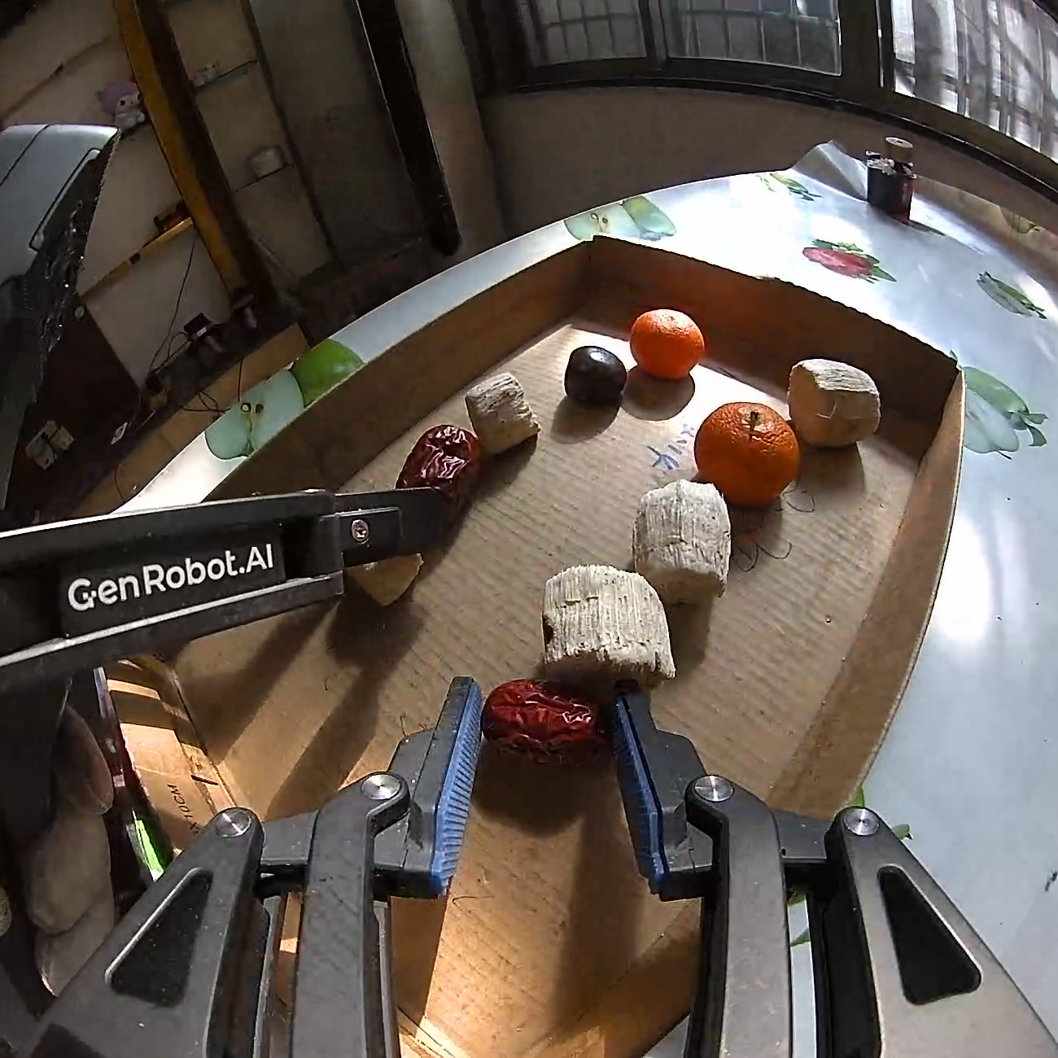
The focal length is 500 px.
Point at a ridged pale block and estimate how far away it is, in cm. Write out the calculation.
Location: (679, 526)
Endpoints: (682, 480), (682, 602)
Apparent size = 602 - 480 = 122 px
Physical size ~ 3.3 cm
Distance = focal length * physical size / apparent size = 500 * 3.3 / 122 = 13.5 cm
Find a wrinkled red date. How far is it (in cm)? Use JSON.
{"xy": [544, 721], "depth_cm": 11.1}
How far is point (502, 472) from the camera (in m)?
0.182
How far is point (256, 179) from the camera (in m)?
1.112
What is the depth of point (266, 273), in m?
1.369
